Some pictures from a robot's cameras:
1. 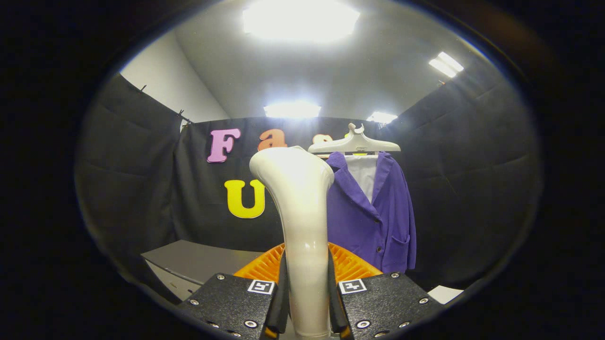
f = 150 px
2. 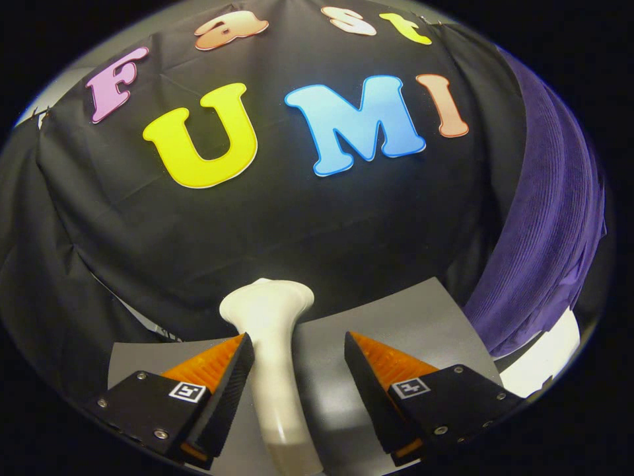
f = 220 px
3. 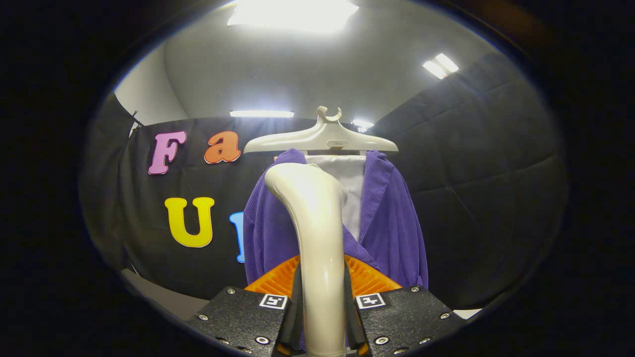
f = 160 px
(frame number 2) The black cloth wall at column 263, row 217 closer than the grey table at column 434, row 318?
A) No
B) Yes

A) No

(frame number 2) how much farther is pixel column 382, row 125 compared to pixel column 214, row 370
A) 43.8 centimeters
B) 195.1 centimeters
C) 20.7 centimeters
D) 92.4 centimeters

A) 43.8 centimeters

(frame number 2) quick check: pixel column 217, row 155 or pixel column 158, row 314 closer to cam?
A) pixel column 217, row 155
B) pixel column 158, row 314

A) pixel column 217, row 155

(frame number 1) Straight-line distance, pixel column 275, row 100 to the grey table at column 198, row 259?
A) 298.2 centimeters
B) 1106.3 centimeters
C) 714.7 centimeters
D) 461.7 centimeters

A) 298.2 centimeters

